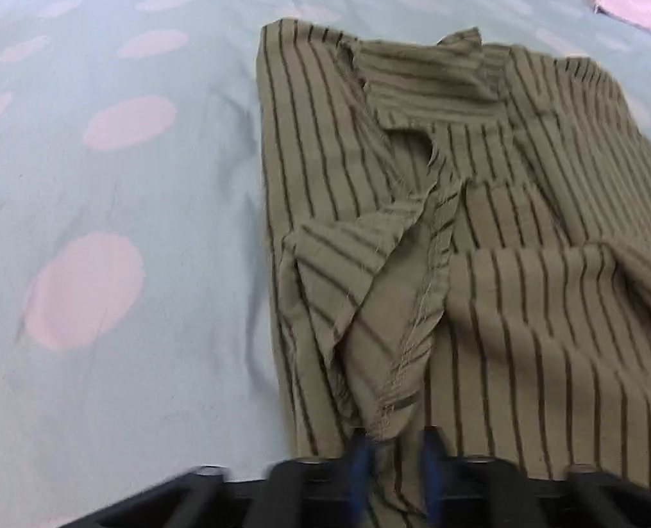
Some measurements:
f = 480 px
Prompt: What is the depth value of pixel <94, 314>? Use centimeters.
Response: 23.0 centimetres

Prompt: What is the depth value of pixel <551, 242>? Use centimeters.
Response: 24.5 centimetres

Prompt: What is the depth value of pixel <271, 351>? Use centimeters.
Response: 22.3 centimetres

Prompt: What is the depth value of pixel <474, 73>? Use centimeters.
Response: 31.8 centimetres

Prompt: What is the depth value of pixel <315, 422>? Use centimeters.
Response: 16.5 centimetres

